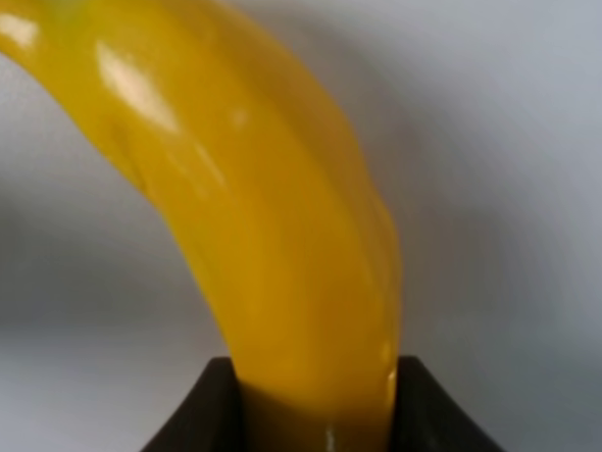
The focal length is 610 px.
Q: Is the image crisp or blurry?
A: The image is rather blurry, with soft edges and little fine detail.
Q: At what distance from the camera does the point at (78, 396) appear?
A: 11 centimetres.
Q: ok so the point at (186, 197) and the point at (130, 398), which one is further away from the camera in this shot
A: The point at (130, 398).
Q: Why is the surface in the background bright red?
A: It isn't red; it's grey.
Q: 5.5 centimetres — is the point at (586, 322) closer than that to the camera? Return a boolean.
A: False
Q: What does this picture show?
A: A shiny, curved yellow-orange object resembling a banana or a pepper is seen up close against a plain grey surface, with dark gripper fingers at the bottom edge.
Q: How far away does the banana at pixel (272, 209) sit from the point where this was shot?
A: 8 centimetres.
